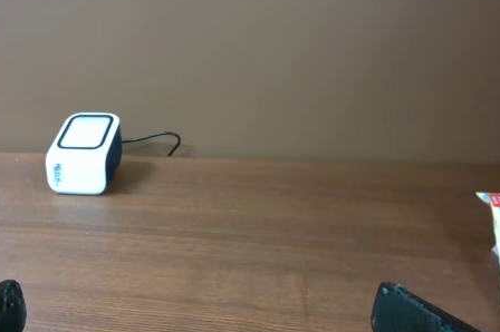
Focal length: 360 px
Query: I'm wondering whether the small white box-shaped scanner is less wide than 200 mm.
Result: Yes
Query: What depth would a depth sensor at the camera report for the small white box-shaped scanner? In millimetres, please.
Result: Somewhere near 508 mm.
